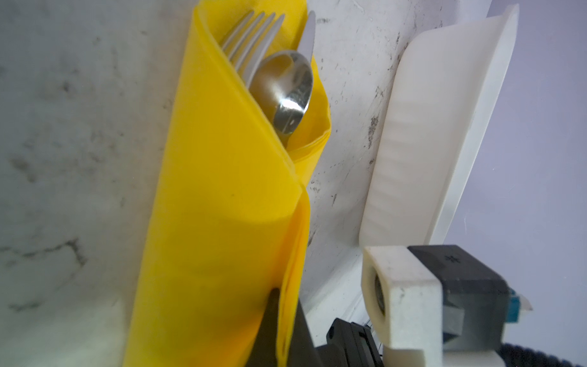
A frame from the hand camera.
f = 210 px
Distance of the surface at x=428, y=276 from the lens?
Around 85mm.
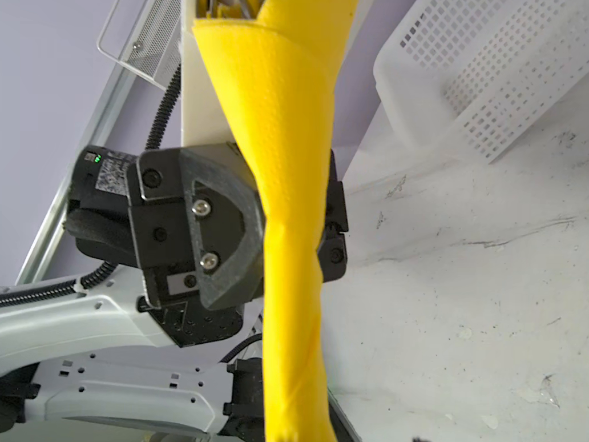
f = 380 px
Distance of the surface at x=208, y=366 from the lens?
Around 469mm.
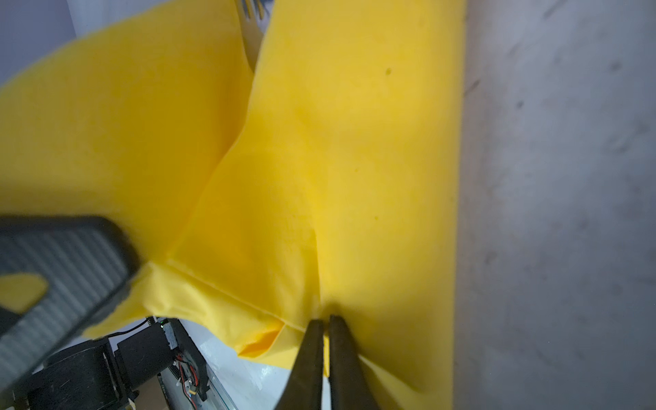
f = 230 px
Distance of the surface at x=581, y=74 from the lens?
Around 41mm.
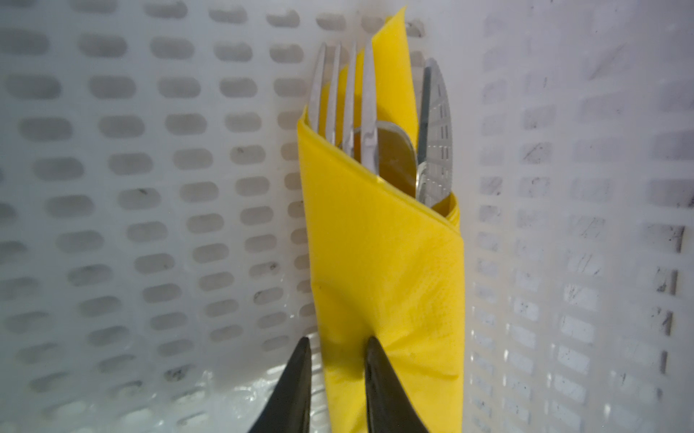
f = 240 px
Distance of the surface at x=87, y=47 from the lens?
Around 65mm.
